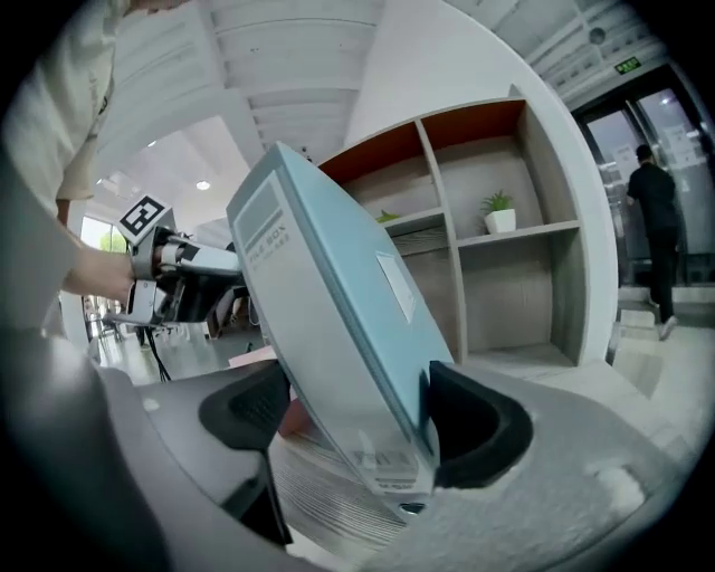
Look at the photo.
Operator: Of the spot at pixel (x=209, y=359) and the box near (x=336, y=303), which has the smaller depth?
Robot: box near (x=336, y=303)
Operator: Given the spot at pixel (x=469, y=343) and the spot at pixel (x=217, y=232), return the one closer to the camera.
Robot: spot at pixel (x=469, y=343)
Operator: What's the length of the vector from the box near (x=336, y=303) to the spot at pixel (x=265, y=169) in inches? Digits only.
Robot: 3.0
Operator: How far off is the spot at pixel (x=265, y=169) from whoever took this picture in inches? Digits only.
Robot: 2.7
Operator: Determine the distance from the spot at pixel (x=209, y=359) to the spot at pixel (x=222, y=310). Use inches. Digits only.
Robot: 51.0
